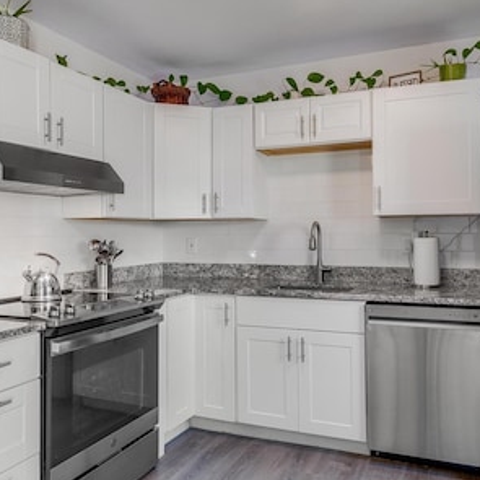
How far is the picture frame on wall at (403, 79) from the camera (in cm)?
309.0
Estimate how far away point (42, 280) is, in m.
2.645
